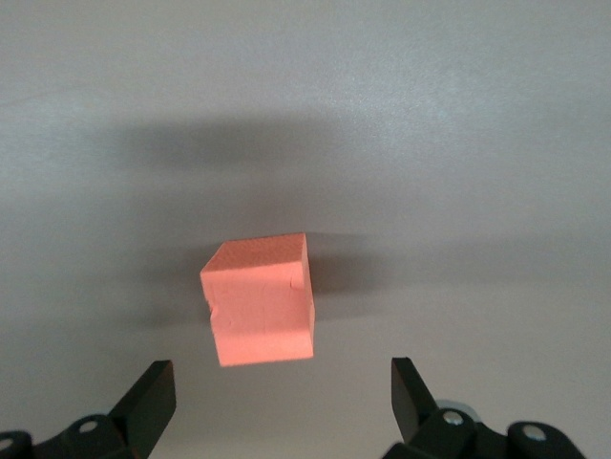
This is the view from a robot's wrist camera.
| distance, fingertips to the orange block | 62 millimetres |
